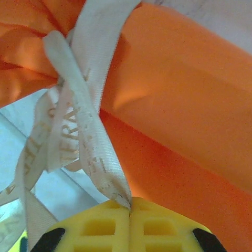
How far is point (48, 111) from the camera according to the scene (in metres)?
0.121

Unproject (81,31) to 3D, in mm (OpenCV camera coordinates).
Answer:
(-23, -49, 107)

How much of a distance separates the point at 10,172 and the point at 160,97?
30.24 inches

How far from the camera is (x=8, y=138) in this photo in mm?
764

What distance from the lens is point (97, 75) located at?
9.9 centimetres

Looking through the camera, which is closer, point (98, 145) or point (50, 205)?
point (98, 145)

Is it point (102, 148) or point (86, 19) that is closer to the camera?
point (102, 148)

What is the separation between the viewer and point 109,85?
0.100m

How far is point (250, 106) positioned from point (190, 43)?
3.5cm

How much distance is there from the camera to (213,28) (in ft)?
0.425

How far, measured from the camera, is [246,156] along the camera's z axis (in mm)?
79

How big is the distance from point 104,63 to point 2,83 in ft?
0.214

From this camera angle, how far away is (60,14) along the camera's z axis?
0.122 m

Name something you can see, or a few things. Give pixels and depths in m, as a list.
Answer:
- ribbon [92,131]: 0.089 m
- paper [197,121]: 0.085 m

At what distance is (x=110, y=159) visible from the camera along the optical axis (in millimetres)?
85

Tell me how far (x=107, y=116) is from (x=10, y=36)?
7.1 centimetres

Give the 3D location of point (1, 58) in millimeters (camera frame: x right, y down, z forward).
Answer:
(-75, -41, 125)

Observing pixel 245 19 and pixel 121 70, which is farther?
pixel 245 19
